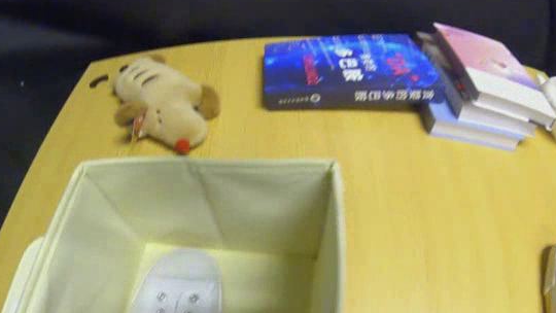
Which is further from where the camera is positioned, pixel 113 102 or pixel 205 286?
pixel 113 102

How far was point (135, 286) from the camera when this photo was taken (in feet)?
0.98

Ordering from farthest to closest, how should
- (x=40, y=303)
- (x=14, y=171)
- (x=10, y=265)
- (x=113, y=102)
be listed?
(x=14, y=171)
(x=113, y=102)
(x=10, y=265)
(x=40, y=303)

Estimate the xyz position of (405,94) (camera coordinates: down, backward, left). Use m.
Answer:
(-0.109, -0.464, -0.190)

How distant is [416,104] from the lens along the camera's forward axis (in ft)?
1.67

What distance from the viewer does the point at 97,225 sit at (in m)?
0.24

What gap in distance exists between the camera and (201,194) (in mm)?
249

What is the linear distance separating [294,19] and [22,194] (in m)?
0.68

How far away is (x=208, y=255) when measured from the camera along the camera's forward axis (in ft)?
1.09

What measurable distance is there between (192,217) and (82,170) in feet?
0.35

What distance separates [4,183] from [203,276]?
2.577ft

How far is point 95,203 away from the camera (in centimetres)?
23.6

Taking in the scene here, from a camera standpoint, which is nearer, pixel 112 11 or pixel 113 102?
pixel 113 102

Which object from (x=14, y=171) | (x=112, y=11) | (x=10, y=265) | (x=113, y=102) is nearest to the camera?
(x=10, y=265)

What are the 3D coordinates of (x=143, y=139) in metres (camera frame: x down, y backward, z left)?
(-0.034, -0.487, 0.201)

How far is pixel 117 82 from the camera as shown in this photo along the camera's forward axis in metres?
0.54

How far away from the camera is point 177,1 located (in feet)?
2.15

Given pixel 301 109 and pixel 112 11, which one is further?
pixel 112 11

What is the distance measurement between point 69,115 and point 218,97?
1.049 ft

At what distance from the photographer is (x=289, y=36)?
73.9 centimetres

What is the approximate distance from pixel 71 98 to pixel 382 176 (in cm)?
63.9

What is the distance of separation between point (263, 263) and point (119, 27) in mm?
691

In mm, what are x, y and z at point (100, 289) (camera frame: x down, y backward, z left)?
(128, -234, 146)
